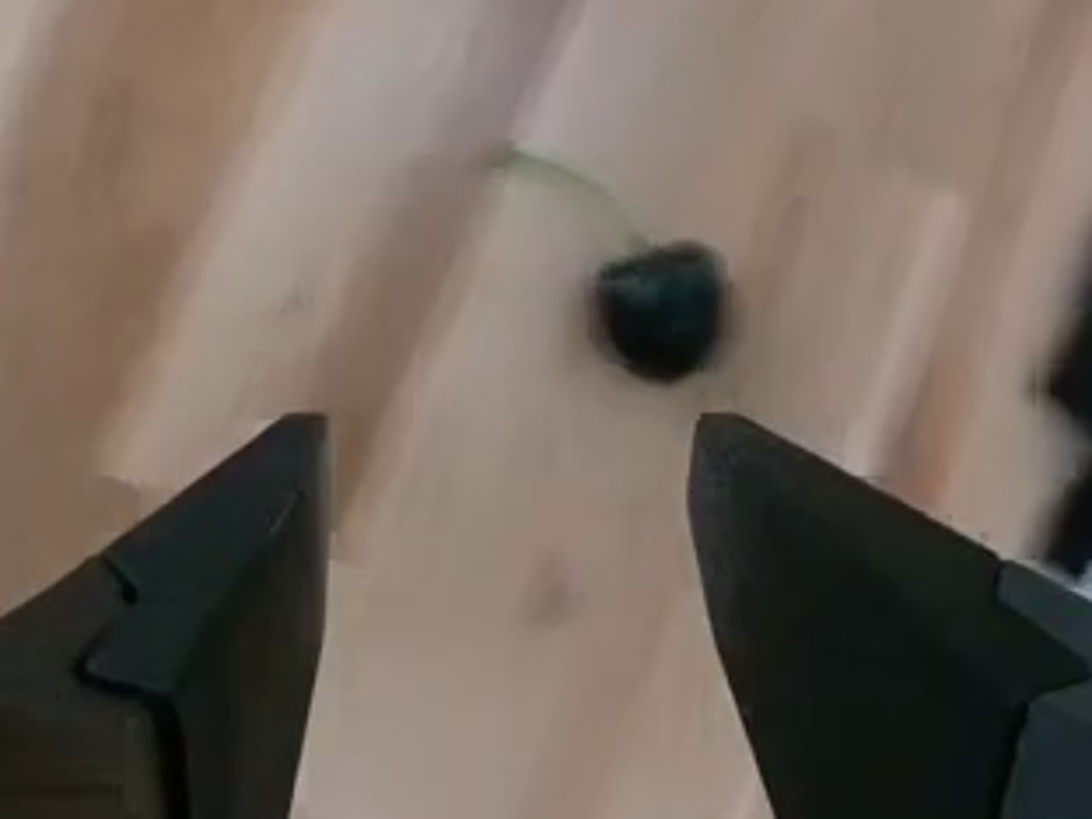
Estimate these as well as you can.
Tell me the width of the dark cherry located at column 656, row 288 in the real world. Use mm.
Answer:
About 24 mm
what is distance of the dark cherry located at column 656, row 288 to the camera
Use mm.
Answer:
About 201 mm
